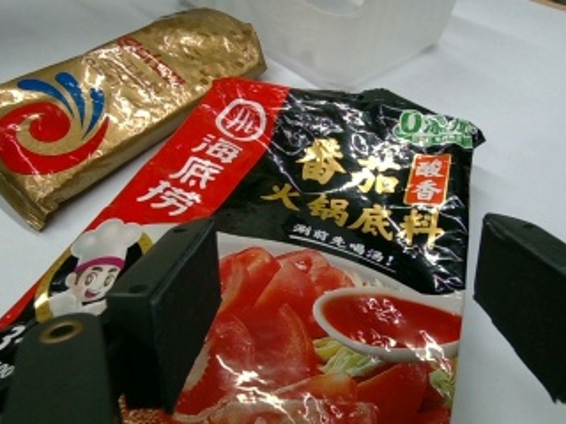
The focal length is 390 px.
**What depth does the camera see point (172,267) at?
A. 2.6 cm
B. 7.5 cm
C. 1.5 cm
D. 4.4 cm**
B. 7.5 cm

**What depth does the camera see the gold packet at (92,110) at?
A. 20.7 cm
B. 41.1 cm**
A. 20.7 cm

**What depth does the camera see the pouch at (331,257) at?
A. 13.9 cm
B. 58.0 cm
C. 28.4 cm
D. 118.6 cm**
A. 13.9 cm

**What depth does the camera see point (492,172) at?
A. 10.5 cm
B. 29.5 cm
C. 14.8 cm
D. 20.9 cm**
D. 20.9 cm

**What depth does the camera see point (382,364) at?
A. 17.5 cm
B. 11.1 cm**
B. 11.1 cm

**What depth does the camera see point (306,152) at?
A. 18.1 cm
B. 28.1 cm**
A. 18.1 cm

